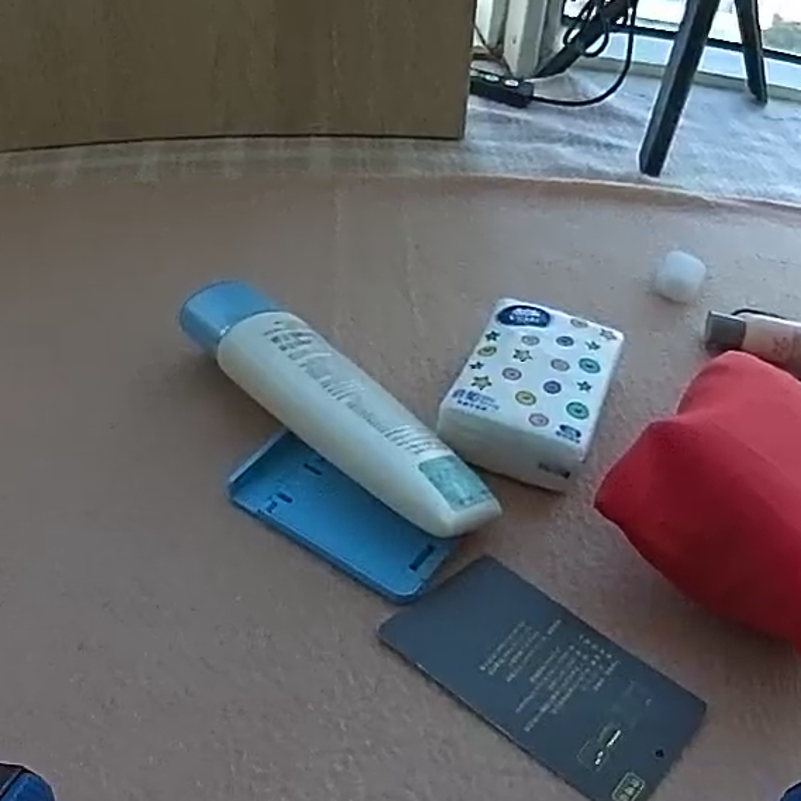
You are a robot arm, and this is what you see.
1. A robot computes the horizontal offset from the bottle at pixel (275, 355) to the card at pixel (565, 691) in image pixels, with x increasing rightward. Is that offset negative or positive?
positive
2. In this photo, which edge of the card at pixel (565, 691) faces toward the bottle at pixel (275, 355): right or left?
left
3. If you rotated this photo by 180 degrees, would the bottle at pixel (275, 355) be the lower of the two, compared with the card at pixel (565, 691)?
yes
